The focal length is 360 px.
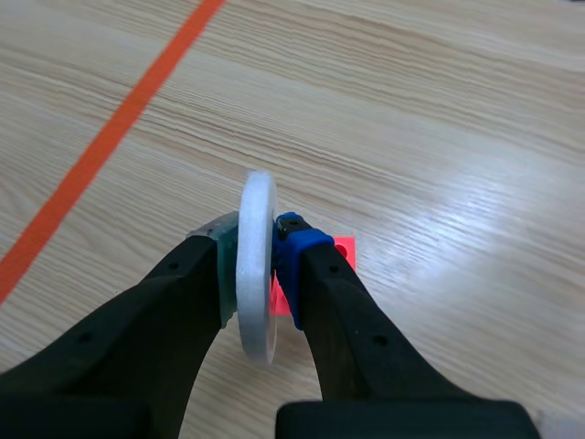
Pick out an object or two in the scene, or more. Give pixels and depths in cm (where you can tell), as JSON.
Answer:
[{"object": "red square", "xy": [343, 249]}, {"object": "disc", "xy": [257, 210], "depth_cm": 9.6}]

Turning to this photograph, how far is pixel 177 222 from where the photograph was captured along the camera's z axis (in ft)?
0.746

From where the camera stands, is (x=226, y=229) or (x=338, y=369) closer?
(x=338, y=369)

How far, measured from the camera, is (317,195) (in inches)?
9.04

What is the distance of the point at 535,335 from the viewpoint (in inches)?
7.50

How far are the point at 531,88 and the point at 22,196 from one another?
1.200 ft

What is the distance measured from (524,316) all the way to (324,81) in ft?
0.659

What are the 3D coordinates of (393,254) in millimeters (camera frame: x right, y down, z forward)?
(57, 22, 212)

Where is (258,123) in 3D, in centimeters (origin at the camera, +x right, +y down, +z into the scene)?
(-2.8, -6.7, 25.4)

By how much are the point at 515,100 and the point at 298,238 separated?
0.764 feet

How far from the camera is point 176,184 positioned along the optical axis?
23.8 centimetres

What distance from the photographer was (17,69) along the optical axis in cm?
28.8

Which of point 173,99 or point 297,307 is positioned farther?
point 173,99

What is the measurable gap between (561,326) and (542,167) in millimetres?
100

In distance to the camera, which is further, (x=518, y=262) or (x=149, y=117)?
(x=149, y=117)

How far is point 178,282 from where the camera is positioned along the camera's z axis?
0.082 m

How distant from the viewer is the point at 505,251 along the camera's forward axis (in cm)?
20.9

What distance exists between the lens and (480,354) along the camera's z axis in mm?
188
